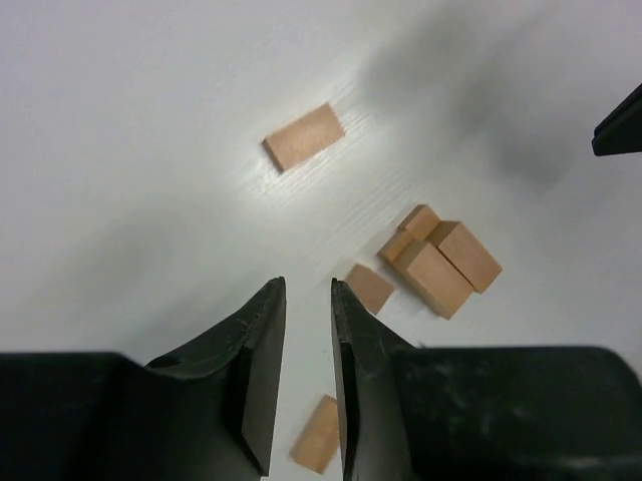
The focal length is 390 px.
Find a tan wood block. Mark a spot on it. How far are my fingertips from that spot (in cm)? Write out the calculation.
Where the fingertips would meet: pixel (306, 290), depth ≈ 14.9 cm
Tan wood block: pixel (439, 285), depth ≈ 26.7 cm
Forward = object depth − fingertip depth = 26.7 − 14.9 = 11.8 cm
Right of the fingertips ≈ 8.5 cm
Down from the fingertips ≈ 1.1 cm
Distance = √(forward² + right² + down²) = √(11.8² + 8.5² + 1.1²) = 14.6 cm
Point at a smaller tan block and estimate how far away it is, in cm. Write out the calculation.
Pixel: (368, 286)
Edge pixels: (349, 274), (385, 301)
Apparent size = √((385 − 349)² + (301 − 274)²) = 45 px
Physical size ≈ 3.2 cm
Depth = focal length × physical size ÷ apparent size = 390 × 3.2 ÷ 45 = 27.7 cm
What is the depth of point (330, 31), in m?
0.271
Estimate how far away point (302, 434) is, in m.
0.289
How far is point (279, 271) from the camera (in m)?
0.276
